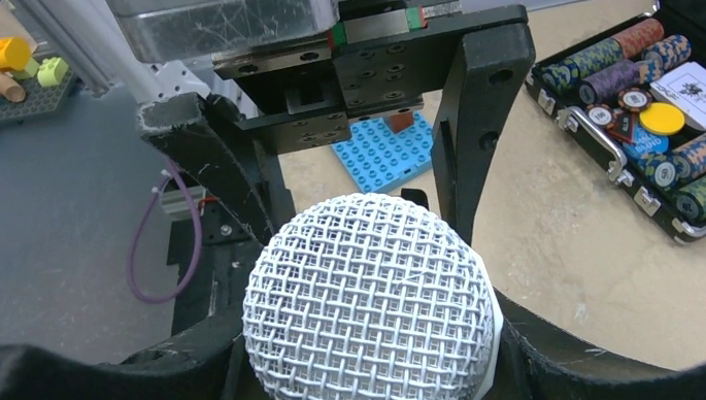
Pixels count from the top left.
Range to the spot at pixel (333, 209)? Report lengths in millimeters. 94 millimeters
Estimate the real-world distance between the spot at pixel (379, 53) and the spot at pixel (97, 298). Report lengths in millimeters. 571 millimeters
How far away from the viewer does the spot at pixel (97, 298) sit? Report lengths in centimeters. 57.7 centimeters
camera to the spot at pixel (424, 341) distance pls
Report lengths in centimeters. 8.2 centimeters
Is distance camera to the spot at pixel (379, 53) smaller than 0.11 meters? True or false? false
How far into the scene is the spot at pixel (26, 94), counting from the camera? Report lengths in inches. 31.5 inches
